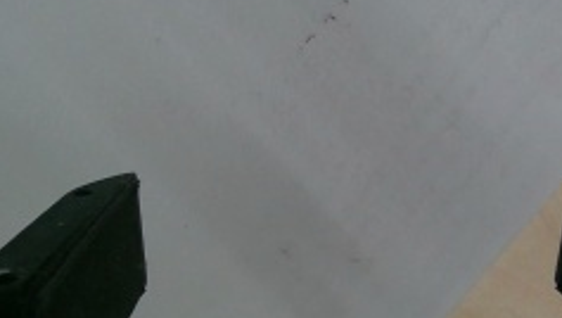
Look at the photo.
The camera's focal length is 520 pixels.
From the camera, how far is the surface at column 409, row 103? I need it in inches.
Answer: About 8.0 inches from the camera.
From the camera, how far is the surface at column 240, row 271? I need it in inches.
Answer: About 7.7 inches from the camera.
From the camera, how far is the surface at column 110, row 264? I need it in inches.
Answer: About 3.4 inches from the camera.
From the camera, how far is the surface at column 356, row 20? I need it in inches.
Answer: About 8.0 inches from the camera.
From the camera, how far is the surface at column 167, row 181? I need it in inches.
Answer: About 7.6 inches from the camera.
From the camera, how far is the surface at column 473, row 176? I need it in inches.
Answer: About 8.1 inches from the camera.
